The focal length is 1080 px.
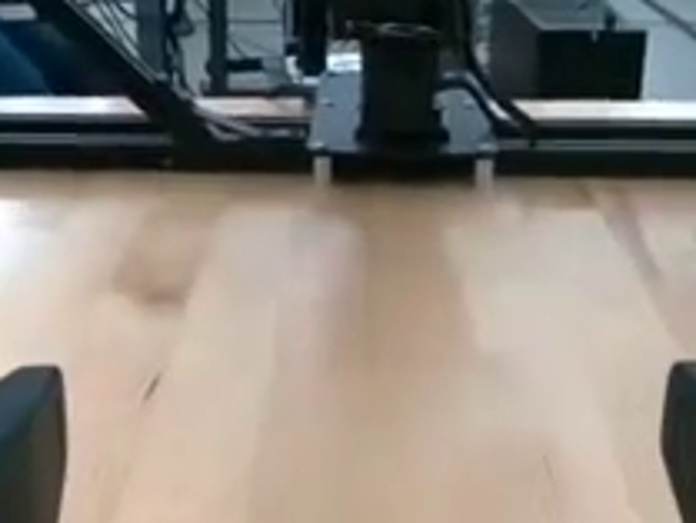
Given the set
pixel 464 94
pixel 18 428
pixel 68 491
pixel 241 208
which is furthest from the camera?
pixel 464 94

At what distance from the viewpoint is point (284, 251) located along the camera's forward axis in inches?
23.55

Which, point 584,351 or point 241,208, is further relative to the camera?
point 241,208

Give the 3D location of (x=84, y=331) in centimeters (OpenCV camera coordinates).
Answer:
(-12.5, 3.3, 50.8)

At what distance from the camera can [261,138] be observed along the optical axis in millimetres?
734

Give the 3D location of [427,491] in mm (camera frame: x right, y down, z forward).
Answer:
(29, 84, 402)

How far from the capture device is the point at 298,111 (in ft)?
2.642

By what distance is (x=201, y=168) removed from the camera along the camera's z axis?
0.721 m

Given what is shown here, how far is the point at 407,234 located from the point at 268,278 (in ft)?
0.317

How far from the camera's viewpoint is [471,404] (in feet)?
1.510

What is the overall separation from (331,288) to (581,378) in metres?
0.138

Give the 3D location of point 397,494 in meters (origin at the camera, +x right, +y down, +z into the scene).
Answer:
(0.018, 0.085, 0.402)

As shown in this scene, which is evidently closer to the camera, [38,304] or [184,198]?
[38,304]

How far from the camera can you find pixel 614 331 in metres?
0.522

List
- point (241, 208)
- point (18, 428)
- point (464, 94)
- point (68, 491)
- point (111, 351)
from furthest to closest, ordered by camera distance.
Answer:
point (464, 94) > point (241, 208) > point (111, 351) > point (68, 491) > point (18, 428)

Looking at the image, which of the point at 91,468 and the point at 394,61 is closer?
the point at 91,468

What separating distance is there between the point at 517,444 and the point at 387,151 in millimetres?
319

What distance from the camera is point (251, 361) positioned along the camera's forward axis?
1.596ft

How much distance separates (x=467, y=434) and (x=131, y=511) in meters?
0.137

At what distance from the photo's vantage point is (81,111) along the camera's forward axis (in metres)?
0.791

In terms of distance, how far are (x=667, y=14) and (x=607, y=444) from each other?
3.608 metres

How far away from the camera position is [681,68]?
10.481 feet

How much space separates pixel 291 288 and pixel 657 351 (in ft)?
0.589
